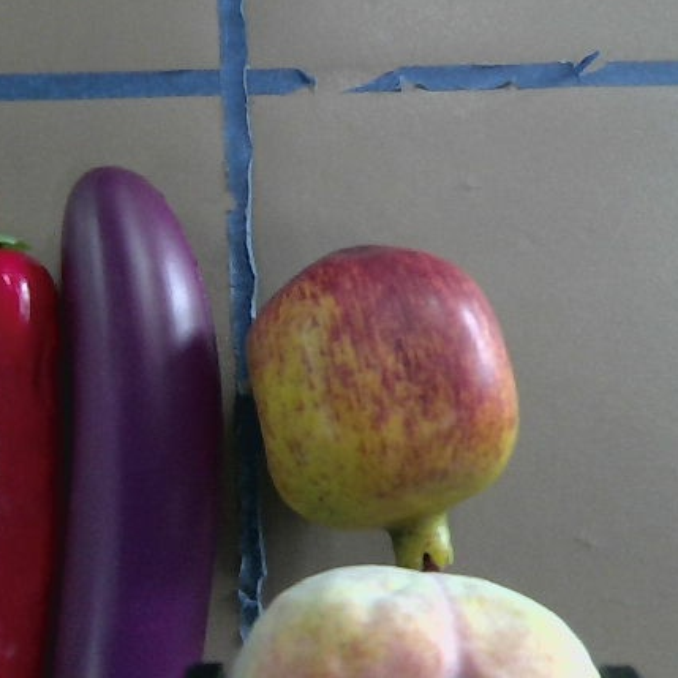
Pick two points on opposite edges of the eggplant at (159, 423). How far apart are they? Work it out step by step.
True size ≈ 4.1 cm
Edge pixels: (71, 422), (221, 425)
Apparent size = √((221 - 71)² + (425 - 422)²) = 150 px
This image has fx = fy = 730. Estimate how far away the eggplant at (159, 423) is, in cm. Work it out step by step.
Distance from the camera = focal length · true size / apparent size = 730 · 4.1 / 150 = 20.0 cm
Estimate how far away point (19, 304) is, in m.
0.203
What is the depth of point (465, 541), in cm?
23.7
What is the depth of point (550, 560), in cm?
23.8
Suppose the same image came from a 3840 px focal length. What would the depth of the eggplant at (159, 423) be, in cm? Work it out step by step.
Distance from the camera = focal length · true size / apparent size = 3840 · 4.1 / 150 = 105.0 cm
